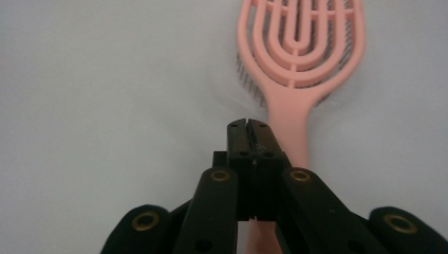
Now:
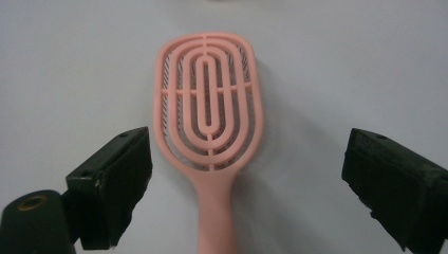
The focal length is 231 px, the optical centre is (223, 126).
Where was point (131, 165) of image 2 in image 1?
on the gripper
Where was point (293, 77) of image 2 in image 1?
hidden
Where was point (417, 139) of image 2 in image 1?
out of view
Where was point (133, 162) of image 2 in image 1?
on the gripper
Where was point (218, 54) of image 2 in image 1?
out of view
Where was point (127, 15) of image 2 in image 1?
out of view
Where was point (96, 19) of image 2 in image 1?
out of view
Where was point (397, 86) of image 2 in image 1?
out of view
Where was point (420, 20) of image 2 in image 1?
out of view
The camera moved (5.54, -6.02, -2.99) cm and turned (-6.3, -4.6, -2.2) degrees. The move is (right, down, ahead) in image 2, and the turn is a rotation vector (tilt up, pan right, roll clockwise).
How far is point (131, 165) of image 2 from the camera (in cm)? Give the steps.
In image 1: it moves with the camera, so can't triangulate
Depth ≈ 7.7 cm
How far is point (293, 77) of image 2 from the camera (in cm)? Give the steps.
In image 1: hidden, so can't triangulate
Depth ≈ 19.6 cm
